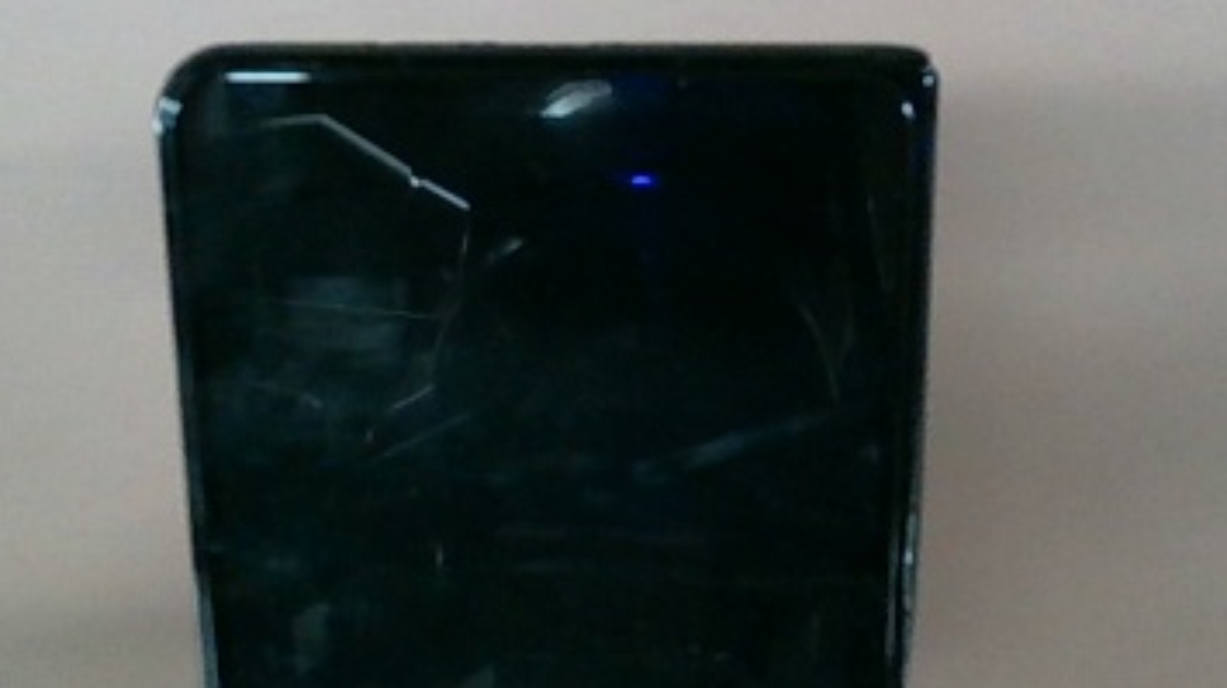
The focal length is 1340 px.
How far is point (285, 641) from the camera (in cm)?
13.0
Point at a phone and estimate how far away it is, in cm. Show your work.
Pixel: (551, 326)
Edge pixels: (198, 561), (910, 561)
Apparent size = 910 - 198 = 712 px
Actual size ≈ 6.8 cm
Depth = focal length * actual size / apparent size = 1340 * 6.8 / 712 = 12.8 cm
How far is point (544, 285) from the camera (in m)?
0.12
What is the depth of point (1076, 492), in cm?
29.3
